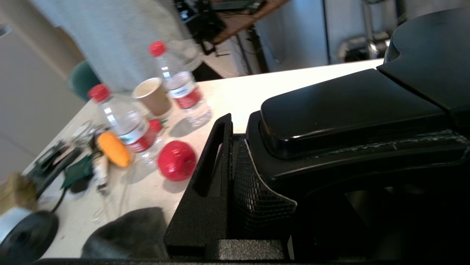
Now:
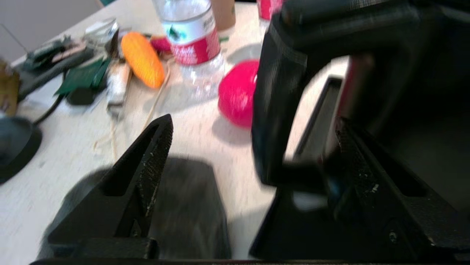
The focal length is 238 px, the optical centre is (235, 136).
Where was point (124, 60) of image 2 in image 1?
[102, 153]
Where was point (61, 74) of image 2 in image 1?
[61, 172]
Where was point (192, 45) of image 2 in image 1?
[137, 142]
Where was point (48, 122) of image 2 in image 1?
[60, 208]
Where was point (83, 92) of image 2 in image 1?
[80, 182]
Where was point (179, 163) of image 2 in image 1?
[144, 212]
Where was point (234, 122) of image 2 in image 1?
[172, 180]
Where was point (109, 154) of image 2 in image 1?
[104, 219]
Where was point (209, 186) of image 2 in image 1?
[161, 221]
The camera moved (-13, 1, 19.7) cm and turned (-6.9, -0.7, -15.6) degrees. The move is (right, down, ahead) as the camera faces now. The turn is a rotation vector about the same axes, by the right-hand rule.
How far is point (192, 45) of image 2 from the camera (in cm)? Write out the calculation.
Match in image 1: (137, 142)
Lens distortion: small
With the camera's turn undone = (137, 142) rotated by (6.9, 0.7, 15.6) degrees = (145, 87)
Parallax in x = 145 − 192 = -47 px
Pixels from centre = 145 − 235 = -90 px
Depth = (focal length × move right − pixels from centre × move ahead) / parallax = (238 × (-13) − (-90) × 19.7) / (-47) = (-3094 − (-1773)) / (-47) = -1321 / (-47) = 28.1 cm
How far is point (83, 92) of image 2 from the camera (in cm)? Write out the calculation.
Match in image 1: (80, 182)
Lens distortion: small
With the camera's turn undone = (80, 182) rotated by (6.9, 0.7, 15.6) degrees = (82, 111)
Parallax in y = 111 − 92 = 19 px
Pixels from centre = 111 − 136 = -25 px
Depth = (focal length × move down − pixels from centre × move ahead) / parallax = (238 × 1 − (-25) × 19.7) / 19 = (238 − (-492.5)) / 19 = 730.5 / 19 = 38.4 cm
